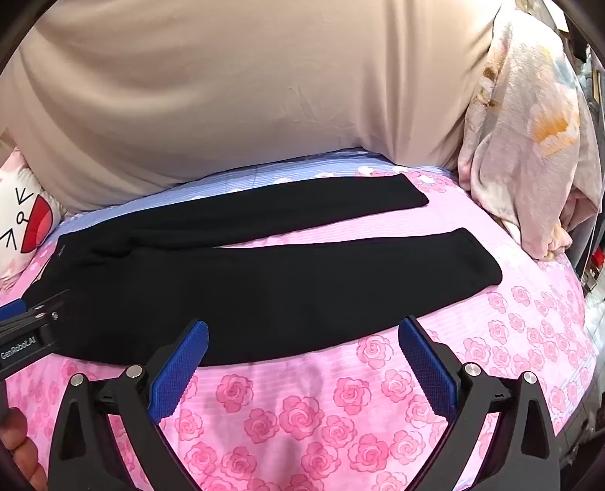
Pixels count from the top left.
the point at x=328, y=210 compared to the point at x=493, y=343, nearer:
point at x=493, y=343
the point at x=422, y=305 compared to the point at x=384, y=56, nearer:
point at x=422, y=305
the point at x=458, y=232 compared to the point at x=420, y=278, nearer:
point at x=420, y=278
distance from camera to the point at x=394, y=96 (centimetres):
43.6
